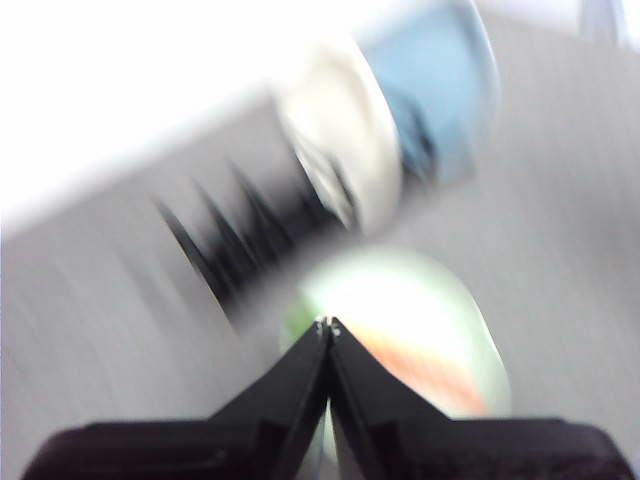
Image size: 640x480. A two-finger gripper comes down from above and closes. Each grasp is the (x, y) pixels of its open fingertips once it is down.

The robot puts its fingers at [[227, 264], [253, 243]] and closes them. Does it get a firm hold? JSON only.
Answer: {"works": false, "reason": "misses"}

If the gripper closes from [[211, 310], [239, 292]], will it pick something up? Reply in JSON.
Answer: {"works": false, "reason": "off_balance"}

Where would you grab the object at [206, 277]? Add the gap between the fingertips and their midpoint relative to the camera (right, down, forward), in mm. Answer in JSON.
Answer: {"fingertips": [[187, 277], [214, 260]], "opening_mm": 38, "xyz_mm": [-157, 35, 564]}

